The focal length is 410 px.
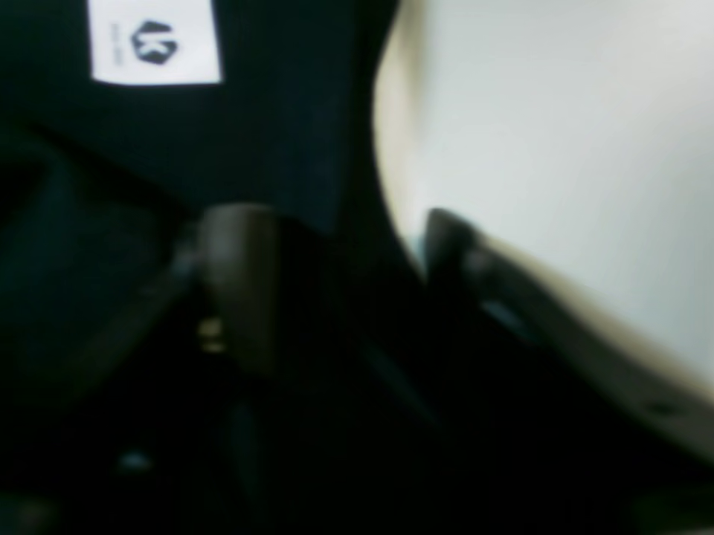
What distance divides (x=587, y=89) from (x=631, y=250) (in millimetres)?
46

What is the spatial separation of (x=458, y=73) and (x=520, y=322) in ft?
0.243

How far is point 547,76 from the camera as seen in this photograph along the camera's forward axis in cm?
11.4

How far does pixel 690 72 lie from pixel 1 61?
189 mm

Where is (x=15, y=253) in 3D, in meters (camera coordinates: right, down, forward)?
(-0.087, -0.003, 0.101)

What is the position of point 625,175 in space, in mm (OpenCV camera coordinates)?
(74, -25, 113)

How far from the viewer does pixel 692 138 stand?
11.4 centimetres

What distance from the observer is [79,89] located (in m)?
0.107

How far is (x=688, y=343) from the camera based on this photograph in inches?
4.36

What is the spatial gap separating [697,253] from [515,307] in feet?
0.246

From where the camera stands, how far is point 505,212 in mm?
110

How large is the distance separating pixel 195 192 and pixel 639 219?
119mm

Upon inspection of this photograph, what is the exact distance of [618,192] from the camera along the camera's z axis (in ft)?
0.370

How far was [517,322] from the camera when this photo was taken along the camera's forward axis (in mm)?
73

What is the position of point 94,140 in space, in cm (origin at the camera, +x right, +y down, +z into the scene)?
(-7.0, -3.4, 10.6)

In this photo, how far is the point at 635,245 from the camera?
11.2cm

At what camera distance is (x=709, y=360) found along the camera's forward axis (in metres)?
0.111

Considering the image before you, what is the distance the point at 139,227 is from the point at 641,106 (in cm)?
13.9
